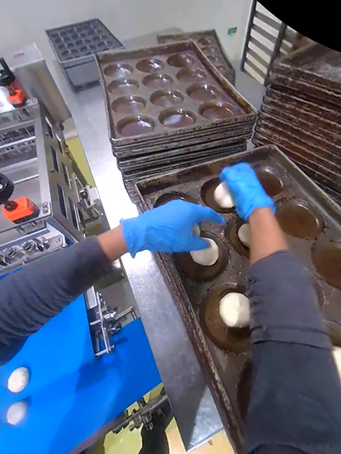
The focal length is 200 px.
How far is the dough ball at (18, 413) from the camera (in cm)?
58.3
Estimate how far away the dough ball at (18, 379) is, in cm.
56.1
